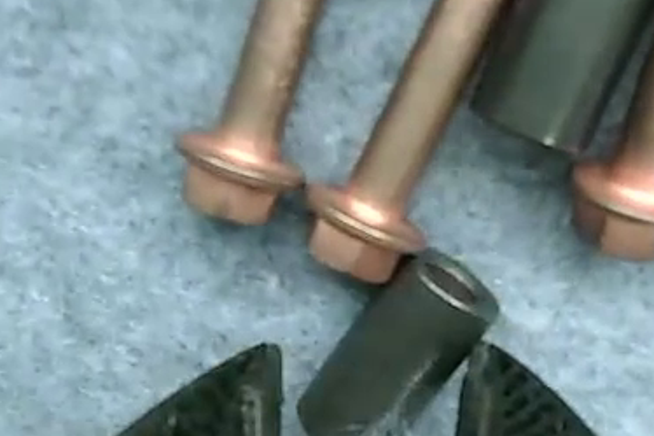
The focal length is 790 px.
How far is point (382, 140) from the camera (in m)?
0.116
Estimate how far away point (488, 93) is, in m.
0.108
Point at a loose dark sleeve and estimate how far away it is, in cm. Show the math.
Pixel: (397, 347)
Edges: (353, 322), (435, 393)
Size in pixels = √((435 − 353)² + (393 − 322)²) = 108 px
Physical size ≈ 1.6 cm
Distance from the camera = focal length × physical size / size in pixels = 790 × 1.6 / 108 = 11.7 cm
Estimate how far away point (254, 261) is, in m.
0.133
